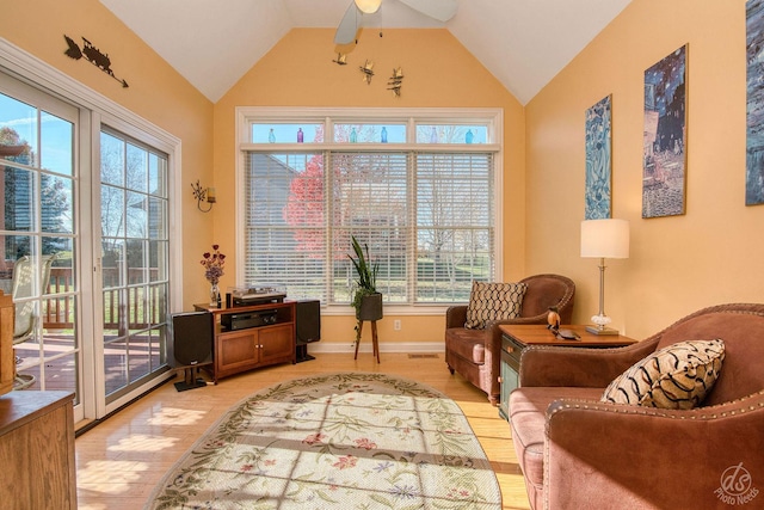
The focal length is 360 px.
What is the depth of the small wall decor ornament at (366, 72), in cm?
395.1
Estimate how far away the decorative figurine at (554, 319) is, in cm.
242.2
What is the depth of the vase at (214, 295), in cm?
334.0
